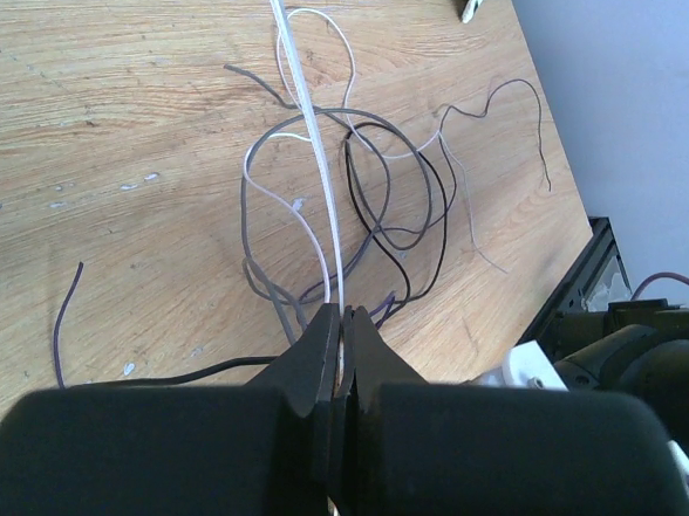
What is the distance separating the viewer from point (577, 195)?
71.1cm

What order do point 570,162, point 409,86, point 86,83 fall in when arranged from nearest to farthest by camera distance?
point 86,83 < point 409,86 < point 570,162

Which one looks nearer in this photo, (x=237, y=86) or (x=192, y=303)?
(x=192, y=303)

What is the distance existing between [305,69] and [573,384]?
0.294 meters

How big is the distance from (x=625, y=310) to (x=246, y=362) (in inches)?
16.68

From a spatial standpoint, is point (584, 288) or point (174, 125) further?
point (584, 288)

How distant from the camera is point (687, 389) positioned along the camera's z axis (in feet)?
0.601

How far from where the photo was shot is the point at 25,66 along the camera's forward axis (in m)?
0.234

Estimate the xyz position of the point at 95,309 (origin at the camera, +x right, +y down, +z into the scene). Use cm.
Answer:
(-13.1, 2.7, 23.8)

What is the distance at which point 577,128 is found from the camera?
2.418 feet

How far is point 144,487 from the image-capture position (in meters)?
0.030

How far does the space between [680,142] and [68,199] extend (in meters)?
0.775

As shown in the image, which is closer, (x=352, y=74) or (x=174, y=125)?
(x=174, y=125)

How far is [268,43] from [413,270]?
22.2 cm

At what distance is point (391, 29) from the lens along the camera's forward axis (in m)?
0.455

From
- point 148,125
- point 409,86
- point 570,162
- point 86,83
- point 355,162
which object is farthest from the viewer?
point 570,162

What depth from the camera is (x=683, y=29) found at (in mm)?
612

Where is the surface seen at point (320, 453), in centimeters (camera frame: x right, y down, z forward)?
(-0.3, 2.2, 5.1)

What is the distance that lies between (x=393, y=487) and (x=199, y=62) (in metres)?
0.325

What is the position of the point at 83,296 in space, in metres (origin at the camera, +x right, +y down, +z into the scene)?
(-0.136, 0.020, 0.235)

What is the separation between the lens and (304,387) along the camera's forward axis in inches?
3.11

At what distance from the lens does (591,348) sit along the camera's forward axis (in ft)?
0.840

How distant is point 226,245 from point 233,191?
0.123ft
